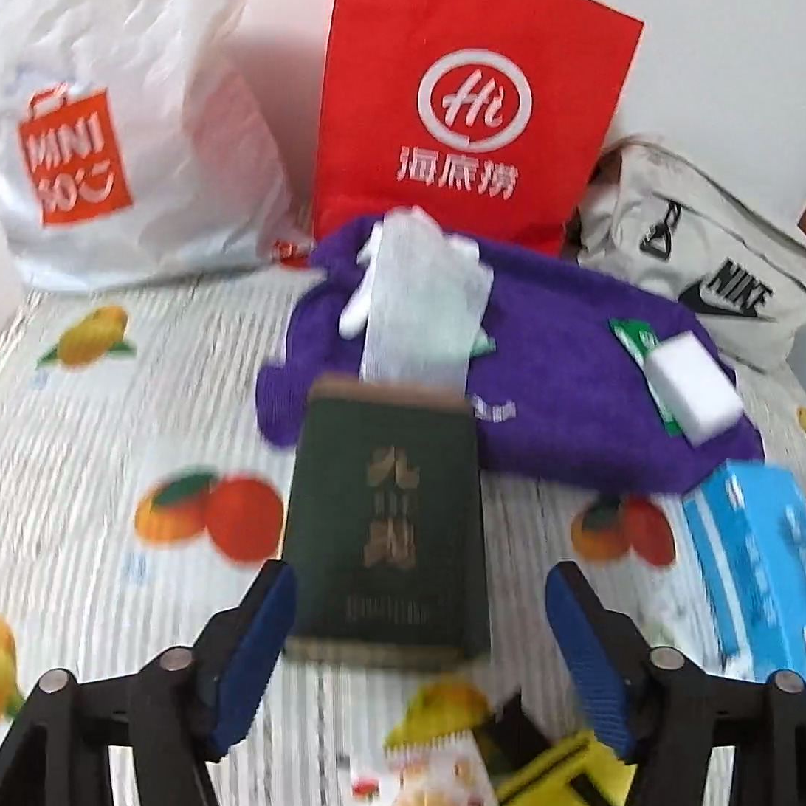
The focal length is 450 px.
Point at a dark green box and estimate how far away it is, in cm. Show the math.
Location: (388, 521)
Edges: (284, 531), (482, 518)
Apparent size = √((482 - 284)² + (531 - 518)²) = 198 px
Actual size ≈ 7.7 cm
Depth = focal length × actual size / apparent size = 450 × 7.7 / 198 = 17.5 cm
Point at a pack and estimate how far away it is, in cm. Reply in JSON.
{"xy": [764, 567], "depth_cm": 20.5}
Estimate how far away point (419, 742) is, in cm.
17.7
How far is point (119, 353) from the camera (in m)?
0.261
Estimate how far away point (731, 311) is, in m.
0.382
